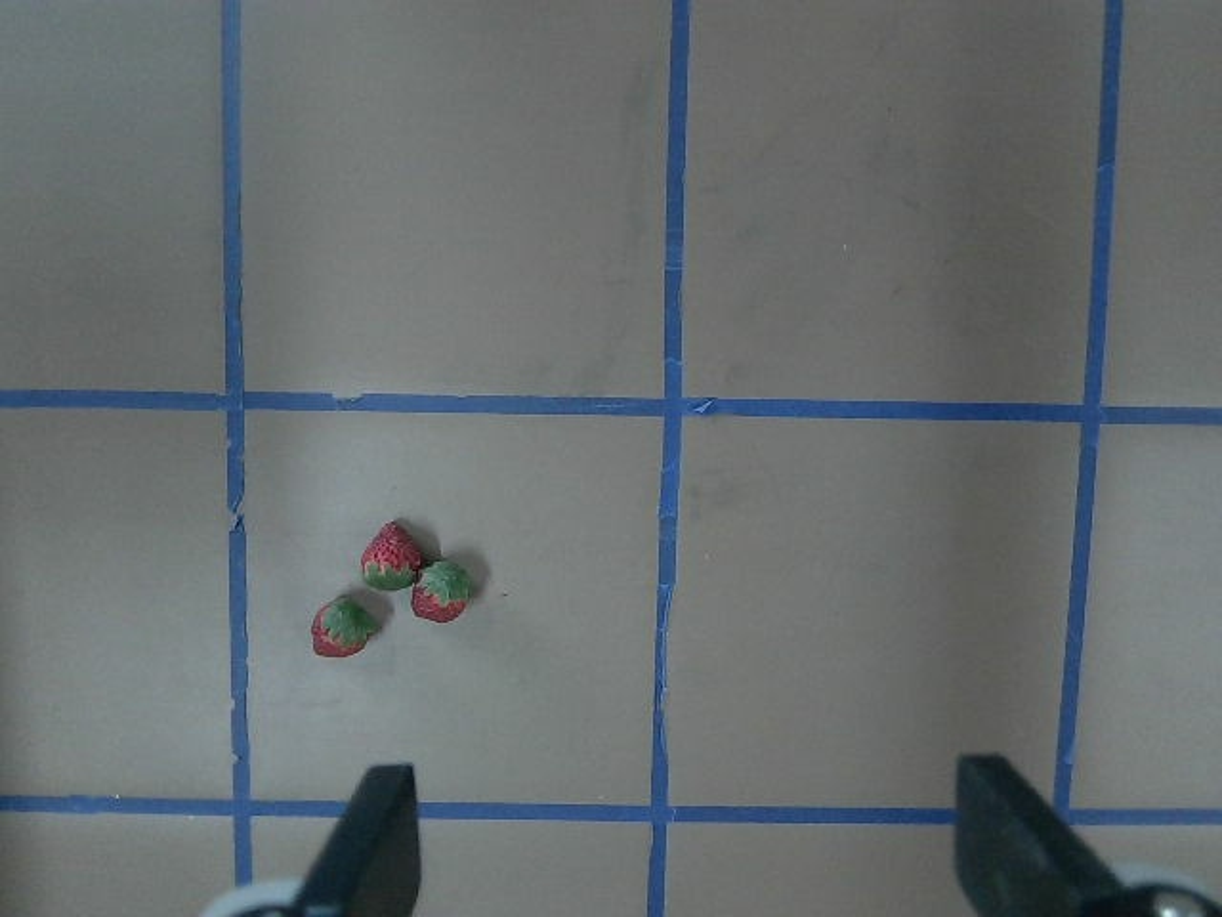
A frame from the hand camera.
Q: How wide is the strawberry at (392, 562) from the gripper's point of view? No need to be exact. Use a full sentence.
A: The span of the strawberry at (392, 562) from edge to edge is 0.03 m.
Q: Tell me how far into the scene the strawberry at (392, 562) sits, measured from the camera. No need to be exact. Use a full sentence.
A: The estimated depth of the strawberry at (392, 562) from the camera is 0.47 m.
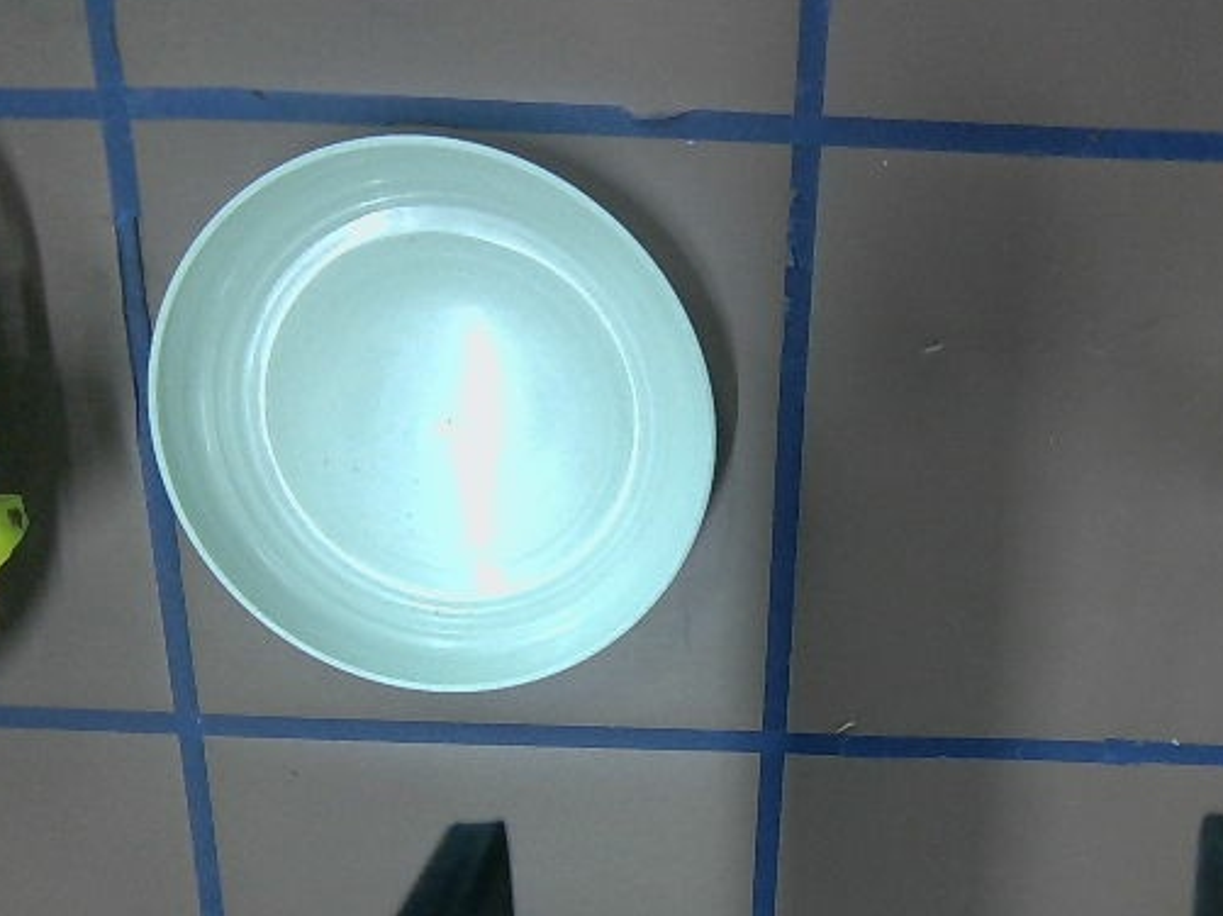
Q: How wide is the plate from the gripper's point of view? No need to be exact. Use a full sentence.
A: The span of the plate from edge to edge is 0.20 m.
Q: Tell me how far into the scene the plate sits, measured from the camera. No need to be exact. Use a full sentence.
A: The estimated depth of the plate from the camera is 0.42 m.
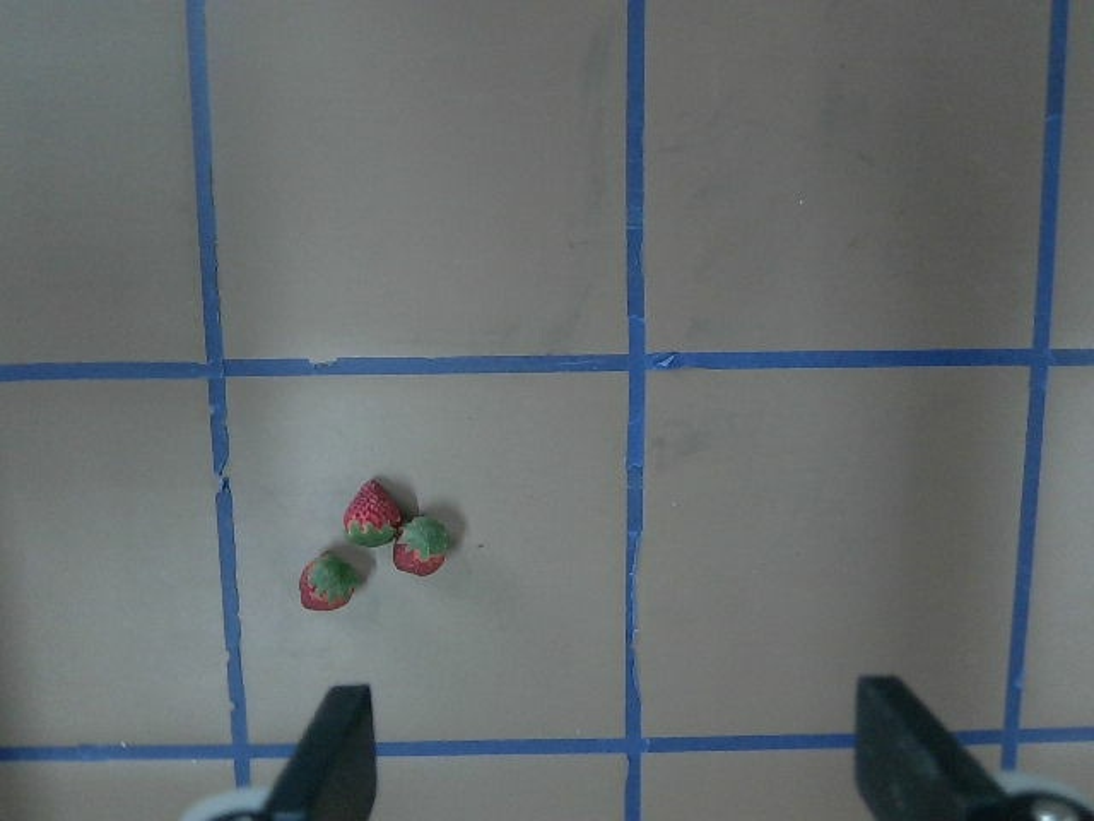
Q: Tell me how far into the scene the strawberry at (373, 517) sits, measured from the camera. No need to be exact. Use a full sentence.
A: The estimated depth of the strawberry at (373, 517) from the camera is 0.44 m.
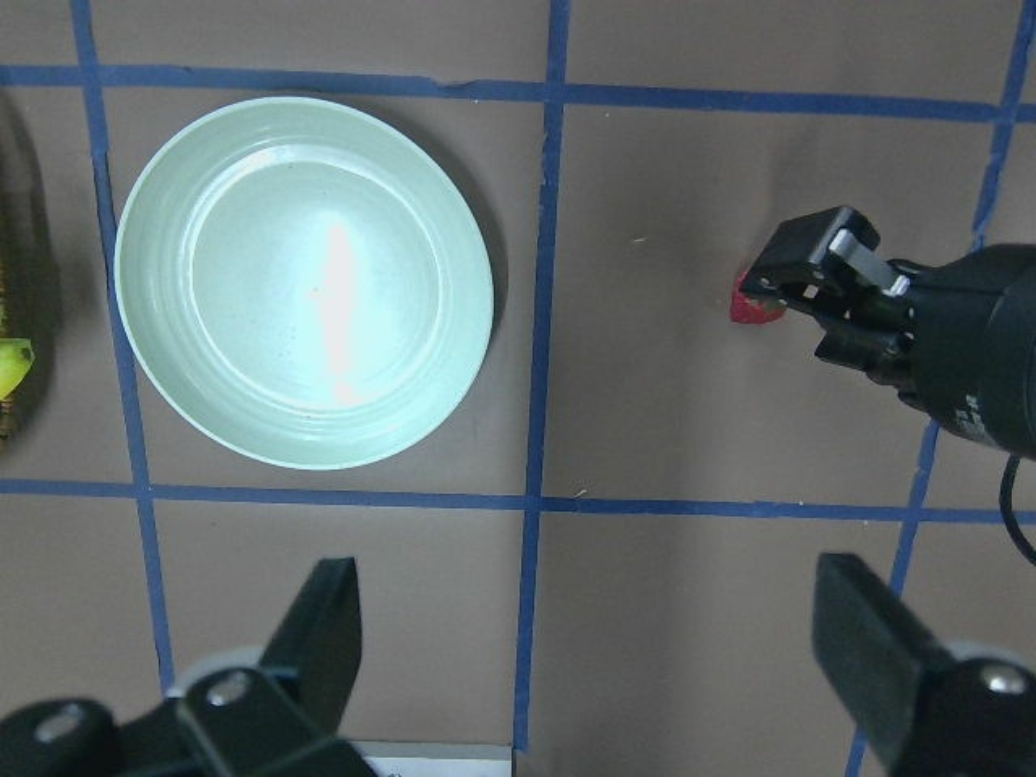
Q: Tell me how far into the scene the plate sits, measured from the camera. No need to be exact. Use a full sentence.
A: The estimated depth of the plate from the camera is 0.42 m.
